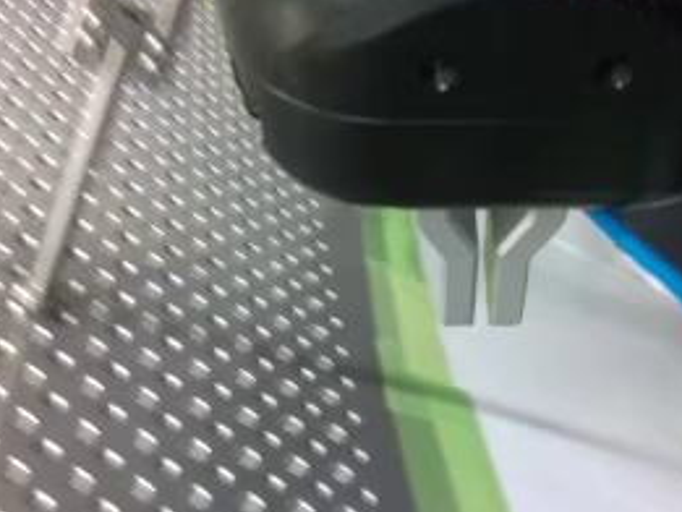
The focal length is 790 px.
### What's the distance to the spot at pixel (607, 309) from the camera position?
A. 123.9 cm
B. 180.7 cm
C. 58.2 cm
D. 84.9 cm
C.

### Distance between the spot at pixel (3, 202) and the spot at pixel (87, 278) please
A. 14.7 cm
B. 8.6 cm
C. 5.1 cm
C.

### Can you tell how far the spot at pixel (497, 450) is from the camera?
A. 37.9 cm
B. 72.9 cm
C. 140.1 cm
A.

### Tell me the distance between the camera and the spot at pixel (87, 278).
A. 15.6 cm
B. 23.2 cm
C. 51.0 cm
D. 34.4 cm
D.

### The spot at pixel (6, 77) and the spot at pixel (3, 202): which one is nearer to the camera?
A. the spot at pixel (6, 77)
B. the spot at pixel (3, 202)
B.

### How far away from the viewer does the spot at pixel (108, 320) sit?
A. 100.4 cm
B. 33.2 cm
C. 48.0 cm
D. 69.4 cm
B.

